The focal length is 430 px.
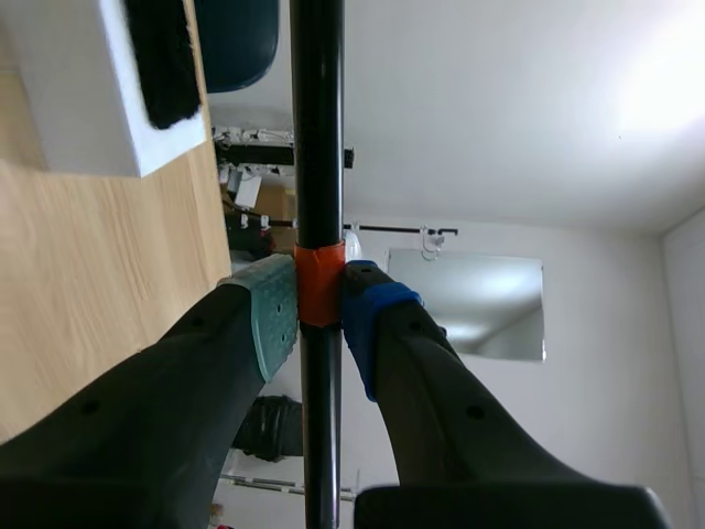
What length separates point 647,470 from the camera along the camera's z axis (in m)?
2.359

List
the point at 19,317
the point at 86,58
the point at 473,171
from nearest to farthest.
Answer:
the point at 86,58
the point at 19,317
the point at 473,171

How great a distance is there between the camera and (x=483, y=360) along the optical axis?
2.571 m

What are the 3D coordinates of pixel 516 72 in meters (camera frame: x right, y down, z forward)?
(0.562, -0.683, 1.537)

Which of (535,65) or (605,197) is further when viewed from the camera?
(605,197)

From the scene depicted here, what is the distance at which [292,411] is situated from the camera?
7.275 ft

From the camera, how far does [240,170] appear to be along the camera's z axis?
7.209 feet

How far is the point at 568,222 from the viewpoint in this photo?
2.603m

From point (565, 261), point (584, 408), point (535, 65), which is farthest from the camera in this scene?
point (565, 261)

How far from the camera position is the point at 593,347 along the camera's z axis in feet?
8.330

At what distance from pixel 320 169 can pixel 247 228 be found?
2062 mm

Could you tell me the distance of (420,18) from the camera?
53.95 inches

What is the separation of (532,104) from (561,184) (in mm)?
684

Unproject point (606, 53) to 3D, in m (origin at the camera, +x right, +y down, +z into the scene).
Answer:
(0.827, -0.699, 1.425)

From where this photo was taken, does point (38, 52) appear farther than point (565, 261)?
No

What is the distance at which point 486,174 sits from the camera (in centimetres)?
218.7

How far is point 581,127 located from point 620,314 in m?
1.350

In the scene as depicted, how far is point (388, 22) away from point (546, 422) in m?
2.234

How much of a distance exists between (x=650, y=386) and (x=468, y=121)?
1906mm

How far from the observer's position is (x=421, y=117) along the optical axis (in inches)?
71.57

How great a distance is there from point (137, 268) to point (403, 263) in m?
2.352

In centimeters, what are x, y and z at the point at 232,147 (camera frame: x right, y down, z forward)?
(-59.0, -53.6, 200.6)

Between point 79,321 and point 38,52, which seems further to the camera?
point 79,321
